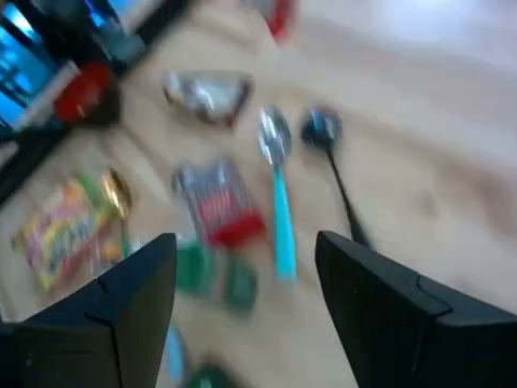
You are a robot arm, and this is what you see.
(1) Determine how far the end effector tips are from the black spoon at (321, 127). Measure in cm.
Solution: 30.5
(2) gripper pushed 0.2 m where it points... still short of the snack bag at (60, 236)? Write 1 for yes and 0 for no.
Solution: 1
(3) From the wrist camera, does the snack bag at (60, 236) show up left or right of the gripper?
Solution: left
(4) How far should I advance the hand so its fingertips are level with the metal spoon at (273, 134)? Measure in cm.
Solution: 30.7
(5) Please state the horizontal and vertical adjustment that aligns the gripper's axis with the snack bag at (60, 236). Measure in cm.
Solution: left 21.3; down 15.1
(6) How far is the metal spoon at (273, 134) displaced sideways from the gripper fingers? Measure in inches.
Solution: right 1.9
